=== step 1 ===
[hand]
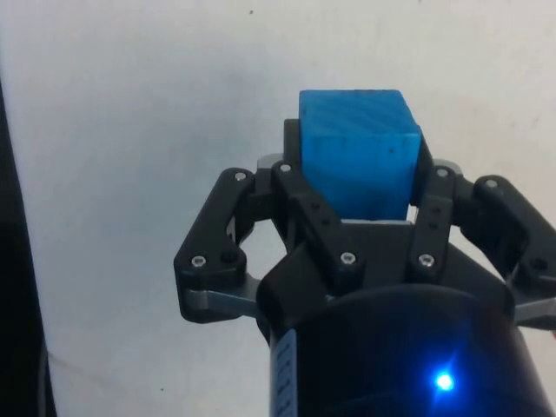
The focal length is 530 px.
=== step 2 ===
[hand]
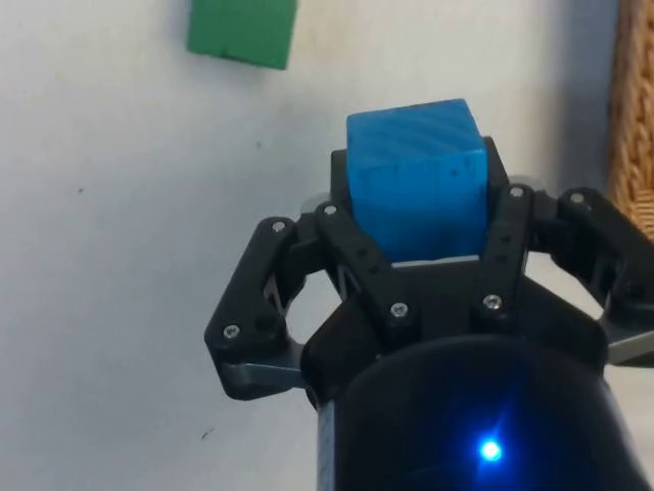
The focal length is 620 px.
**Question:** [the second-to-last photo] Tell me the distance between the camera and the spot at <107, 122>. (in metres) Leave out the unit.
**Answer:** 0.411

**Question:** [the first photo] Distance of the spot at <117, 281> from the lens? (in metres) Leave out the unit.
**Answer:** 0.498

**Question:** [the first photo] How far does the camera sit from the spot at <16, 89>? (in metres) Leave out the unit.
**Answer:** 0.397

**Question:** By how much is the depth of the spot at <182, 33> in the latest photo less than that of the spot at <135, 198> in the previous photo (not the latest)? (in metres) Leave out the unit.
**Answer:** 0.101

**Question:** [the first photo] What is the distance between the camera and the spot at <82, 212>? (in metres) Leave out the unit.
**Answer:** 0.457

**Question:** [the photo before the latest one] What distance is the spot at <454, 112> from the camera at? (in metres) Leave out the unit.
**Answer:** 0.402

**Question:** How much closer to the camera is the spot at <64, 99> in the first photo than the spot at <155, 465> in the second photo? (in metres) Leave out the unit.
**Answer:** 0.112

